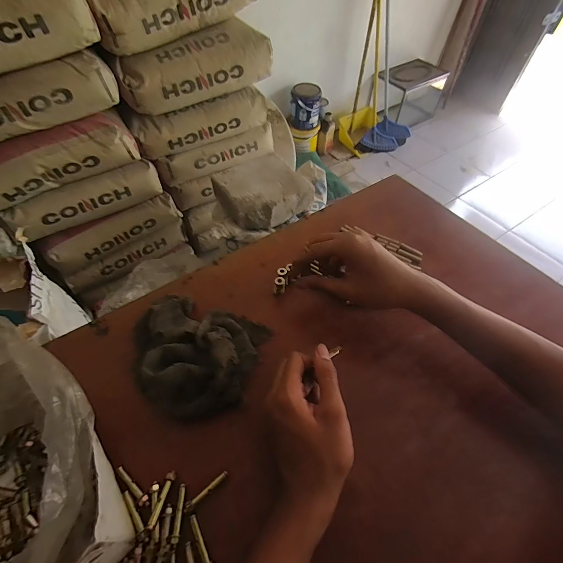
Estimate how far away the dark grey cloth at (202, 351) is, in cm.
36.9
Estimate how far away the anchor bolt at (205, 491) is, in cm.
30.5
